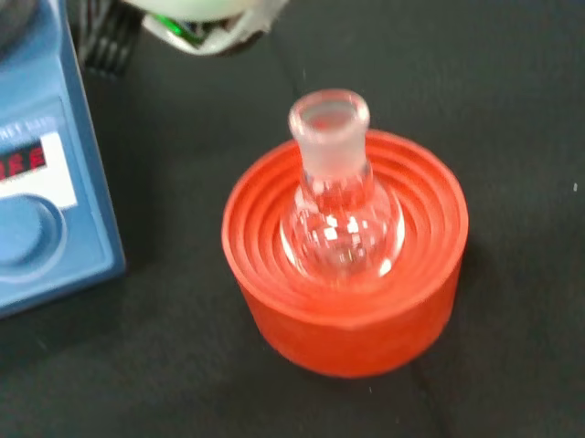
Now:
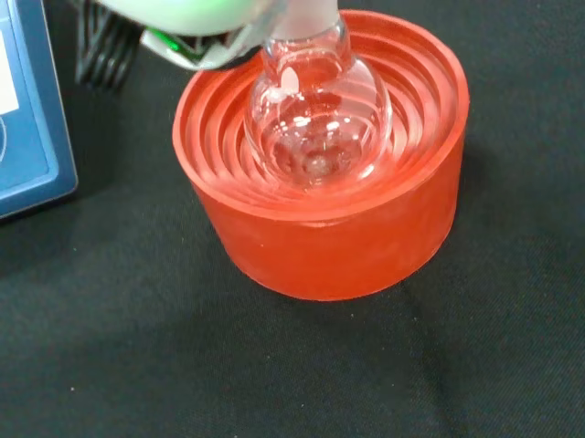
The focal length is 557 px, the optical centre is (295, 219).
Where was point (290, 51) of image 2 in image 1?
[324, 182]
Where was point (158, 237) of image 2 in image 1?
[198, 314]
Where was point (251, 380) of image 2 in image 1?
out of view
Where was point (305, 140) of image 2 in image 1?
[334, 247]
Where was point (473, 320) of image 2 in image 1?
[472, 397]
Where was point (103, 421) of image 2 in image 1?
out of view
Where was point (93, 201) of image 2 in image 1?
[138, 278]
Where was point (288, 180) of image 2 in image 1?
[317, 275]
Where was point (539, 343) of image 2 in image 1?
[526, 418]
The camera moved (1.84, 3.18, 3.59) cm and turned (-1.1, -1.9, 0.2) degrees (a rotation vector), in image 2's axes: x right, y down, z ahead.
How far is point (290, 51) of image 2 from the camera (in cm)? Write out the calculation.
Same point in image 1: (324, 182)
Lens distortion: small
With the camera's turn undone = (324, 182) rotated by (1.1, 1.9, -0.2) degrees = (342, 171)
Shift in y = 171 - 51 = 120 px
Pixels from centre = 171 - 219 = -48 px
Depth = (focal length * move down - pixels from centre * move ahead) / shift = (557 * 3.18 - (-48) * 3.59) / 120 = (1771.26 - (-172.32)) / 120 = 1943.58 / 120 = 16.2 cm
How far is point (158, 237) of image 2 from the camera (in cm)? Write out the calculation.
Same point in image 1: (198, 314)
Lens distortion: small
With the camera's turn undone = (198, 314) rotated by (1.1, 1.9, -0.2) degrees = (218, 303)
Shift in y = 303 - 237 = 66 px
Pixels from centre = 303 - 219 = 84 px
Depth = (focal length * move down - pixels from centre * move ahead) / shift = (557 * 3.18 - 84 * 3.59) / 66 = (1771.26 - 301.56) / 66 = 1469.7 / 66 = 22.3 cm
